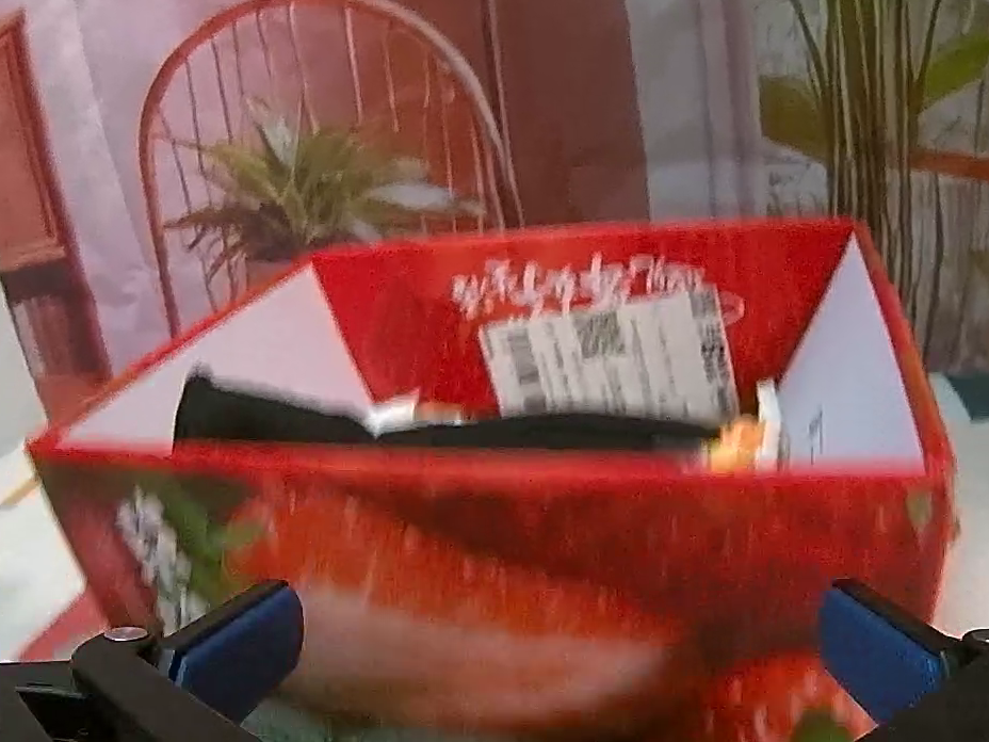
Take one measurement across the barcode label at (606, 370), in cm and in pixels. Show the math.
Real size ≈ 13.0 cm
Endpoints: (494, 388), (728, 351)
Size in pixels = √((728 - 494)² + (388 - 351)²) = 237 px
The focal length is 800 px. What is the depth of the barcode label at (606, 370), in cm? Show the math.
Distance = focal length · real size / size in pixels = 800 · 13.0 / 237 = 43.9 cm
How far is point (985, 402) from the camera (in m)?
0.446
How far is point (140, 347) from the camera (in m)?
0.835
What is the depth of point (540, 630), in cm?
21.3
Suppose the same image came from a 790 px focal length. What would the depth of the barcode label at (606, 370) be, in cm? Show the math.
Distance = focal length · real size / size in pixels = 790 · 13.0 / 237 = 43.3 cm
